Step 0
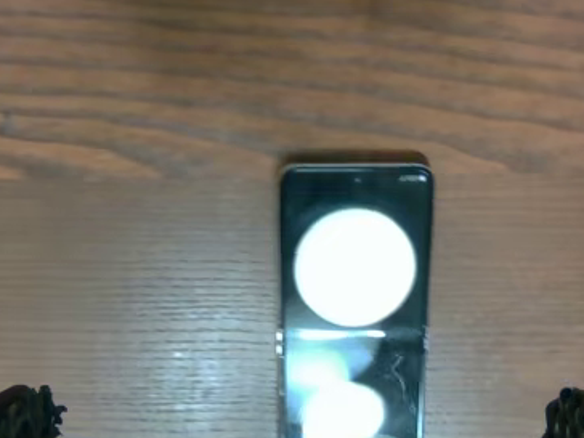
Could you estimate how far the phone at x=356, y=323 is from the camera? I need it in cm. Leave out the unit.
24.1

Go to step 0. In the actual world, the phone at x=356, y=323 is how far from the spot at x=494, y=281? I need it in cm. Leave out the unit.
7.1

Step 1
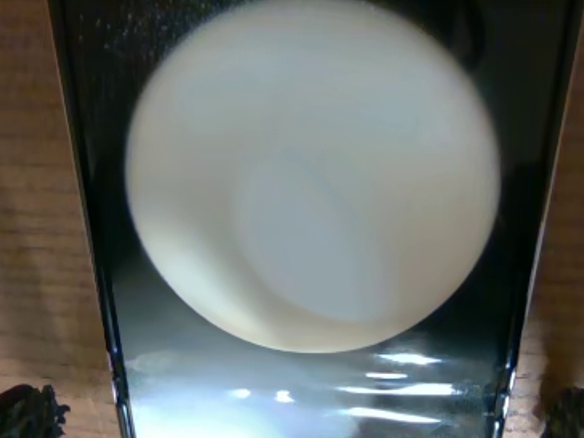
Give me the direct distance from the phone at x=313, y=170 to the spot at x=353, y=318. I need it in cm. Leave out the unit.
2.5

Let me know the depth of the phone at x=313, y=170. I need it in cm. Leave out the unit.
7.5

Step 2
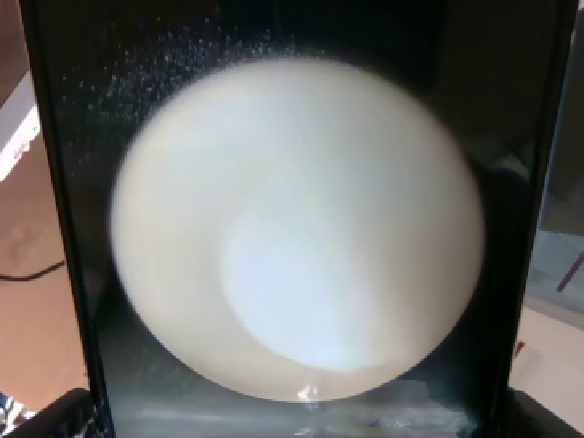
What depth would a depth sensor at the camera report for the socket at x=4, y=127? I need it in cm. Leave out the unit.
50.4

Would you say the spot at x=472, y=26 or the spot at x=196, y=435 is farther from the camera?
spot at x=196, y=435

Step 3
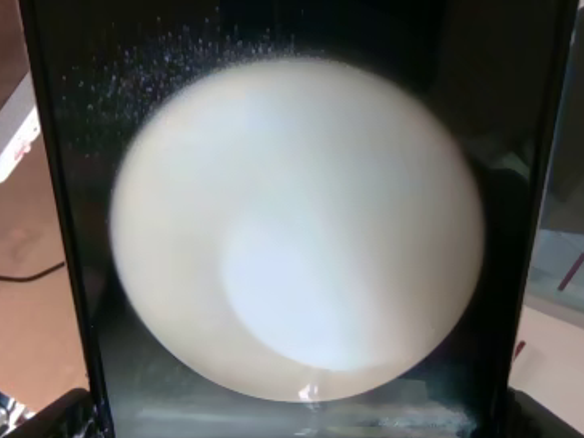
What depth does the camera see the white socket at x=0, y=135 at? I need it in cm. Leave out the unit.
50.5

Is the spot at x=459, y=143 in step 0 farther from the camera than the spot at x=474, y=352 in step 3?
yes

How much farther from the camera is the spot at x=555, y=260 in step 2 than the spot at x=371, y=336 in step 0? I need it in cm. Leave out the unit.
284.9

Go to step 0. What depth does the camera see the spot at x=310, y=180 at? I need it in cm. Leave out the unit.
23.0

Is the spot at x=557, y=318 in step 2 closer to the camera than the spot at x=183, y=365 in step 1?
no

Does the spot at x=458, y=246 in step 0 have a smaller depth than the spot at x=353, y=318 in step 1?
no

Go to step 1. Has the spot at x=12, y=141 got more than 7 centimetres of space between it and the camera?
yes

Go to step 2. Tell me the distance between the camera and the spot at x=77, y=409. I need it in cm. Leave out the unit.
8.6

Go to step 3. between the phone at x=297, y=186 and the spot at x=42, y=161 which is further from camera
spot at x=42, y=161

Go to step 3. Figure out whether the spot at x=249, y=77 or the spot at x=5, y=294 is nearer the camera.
spot at x=249, y=77

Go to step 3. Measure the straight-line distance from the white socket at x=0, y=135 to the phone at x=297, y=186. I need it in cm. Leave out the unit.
51.8

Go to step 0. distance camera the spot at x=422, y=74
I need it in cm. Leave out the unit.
23.2

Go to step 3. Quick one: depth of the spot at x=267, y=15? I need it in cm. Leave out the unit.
6.9

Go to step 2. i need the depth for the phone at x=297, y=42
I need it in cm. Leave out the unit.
7.0

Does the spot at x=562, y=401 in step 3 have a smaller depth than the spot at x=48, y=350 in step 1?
no

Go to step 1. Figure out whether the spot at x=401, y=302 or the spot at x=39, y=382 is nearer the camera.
spot at x=401, y=302

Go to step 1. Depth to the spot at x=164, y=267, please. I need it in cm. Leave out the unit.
8.3

